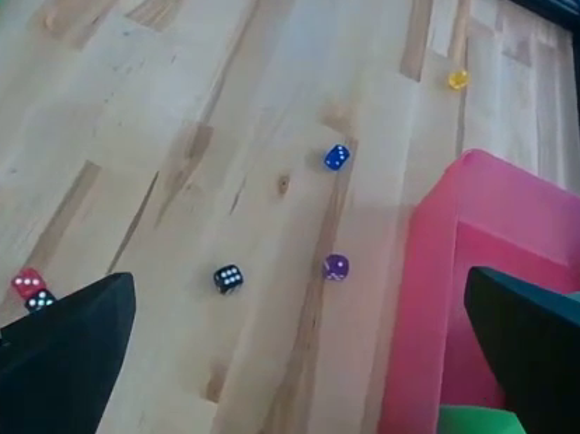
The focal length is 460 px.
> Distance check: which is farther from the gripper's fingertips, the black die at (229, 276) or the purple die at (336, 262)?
the purple die
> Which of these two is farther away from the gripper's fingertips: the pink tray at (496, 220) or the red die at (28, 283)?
the pink tray
